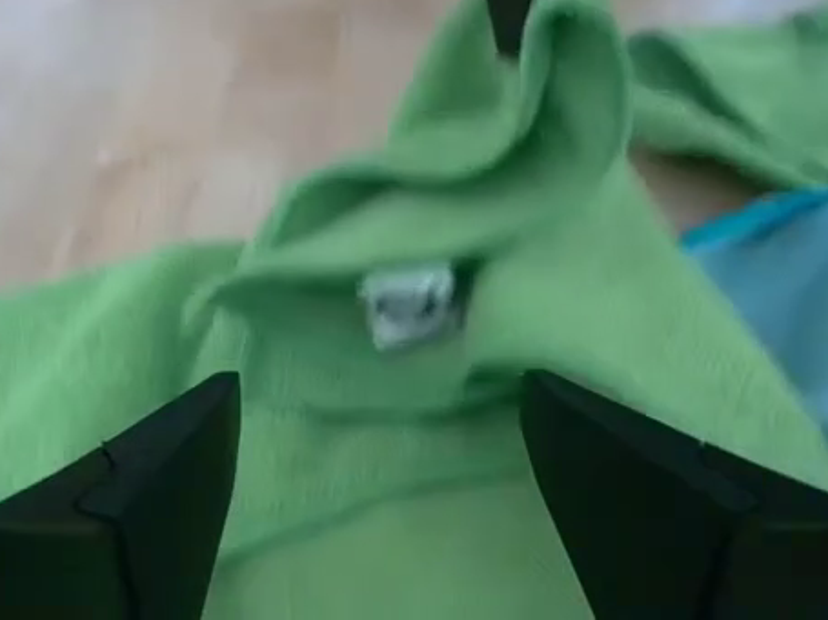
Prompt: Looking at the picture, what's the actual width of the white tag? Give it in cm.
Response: 2.1

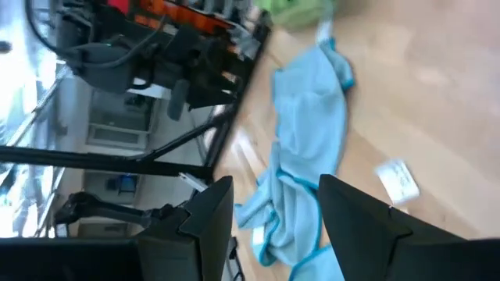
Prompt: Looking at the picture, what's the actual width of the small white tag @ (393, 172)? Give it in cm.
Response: 3.2

